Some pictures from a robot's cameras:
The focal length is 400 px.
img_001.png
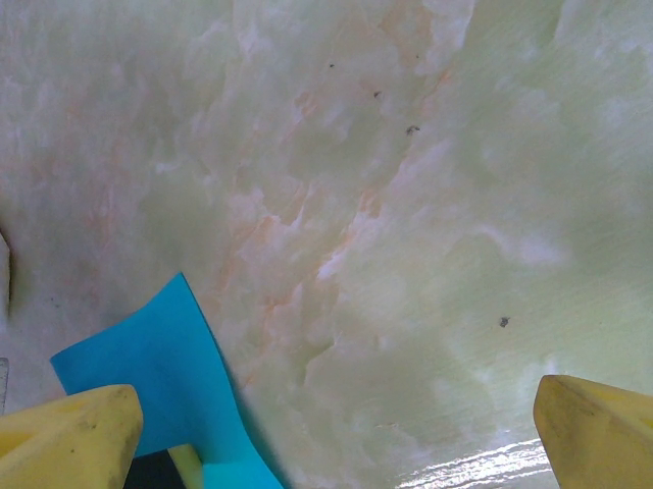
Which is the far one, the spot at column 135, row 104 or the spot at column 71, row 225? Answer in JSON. {"result": "spot at column 71, row 225"}
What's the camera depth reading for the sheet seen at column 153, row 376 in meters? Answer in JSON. {"result_m": 0.231}
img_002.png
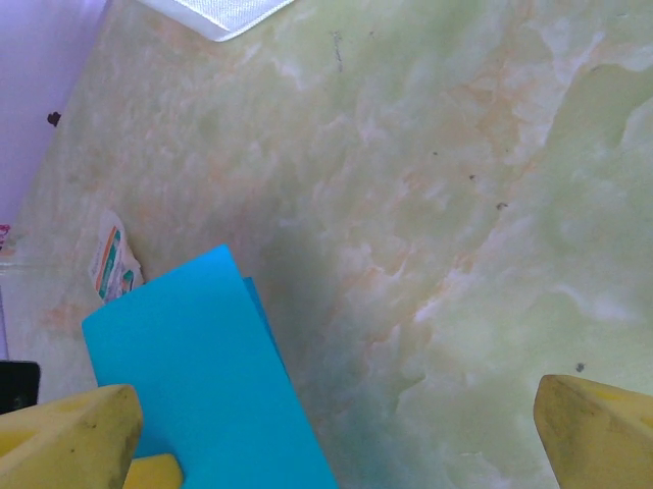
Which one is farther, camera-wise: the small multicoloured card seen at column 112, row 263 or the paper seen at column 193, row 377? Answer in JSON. {"result": "small multicoloured card"}
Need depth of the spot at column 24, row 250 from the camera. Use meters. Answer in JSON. {"result_m": 0.617}
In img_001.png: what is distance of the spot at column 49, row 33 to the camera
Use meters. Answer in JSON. {"result_m": 0.244}
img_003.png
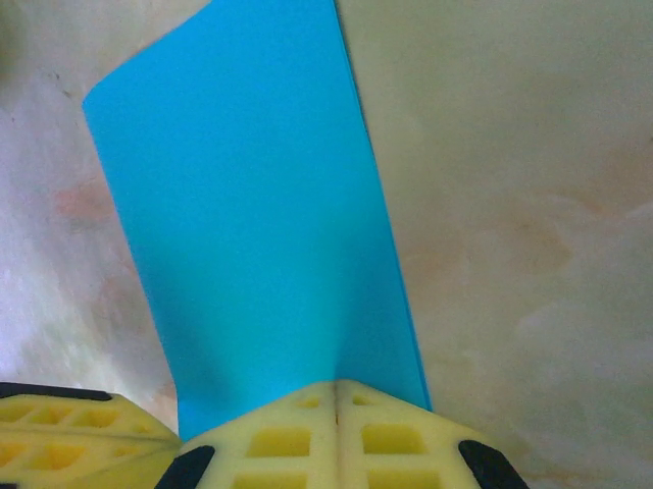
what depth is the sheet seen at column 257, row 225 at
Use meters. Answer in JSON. {"result_m": 0.095}
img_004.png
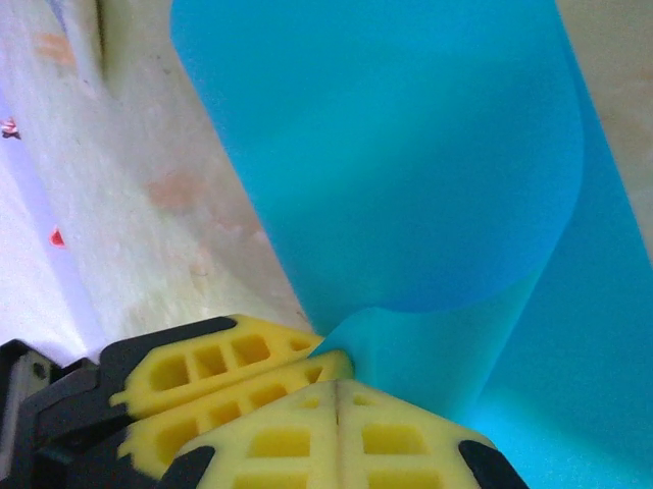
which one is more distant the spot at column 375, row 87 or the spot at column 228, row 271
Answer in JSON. {"result": "spot at column 228, row 271"}
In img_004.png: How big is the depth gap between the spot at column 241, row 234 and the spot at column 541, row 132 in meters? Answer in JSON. {"result_m": 0.091}
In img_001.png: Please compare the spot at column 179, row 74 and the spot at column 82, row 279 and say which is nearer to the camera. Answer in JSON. {"result": "spot at column 179, row 74"}
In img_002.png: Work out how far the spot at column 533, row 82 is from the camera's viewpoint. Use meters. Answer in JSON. {"result_m": 0.168}
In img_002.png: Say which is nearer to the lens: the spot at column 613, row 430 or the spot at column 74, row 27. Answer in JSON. {"result": "spot at column 613, row 430"}
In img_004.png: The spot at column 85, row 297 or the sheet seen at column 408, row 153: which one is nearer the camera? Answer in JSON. {"result": "sheet seen at column 408, row 153"}
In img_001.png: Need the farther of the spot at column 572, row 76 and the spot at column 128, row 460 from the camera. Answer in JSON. {"result": "spot at column 572, row 76"}
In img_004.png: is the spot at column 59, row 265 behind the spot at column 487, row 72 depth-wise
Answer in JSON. {"result": true}
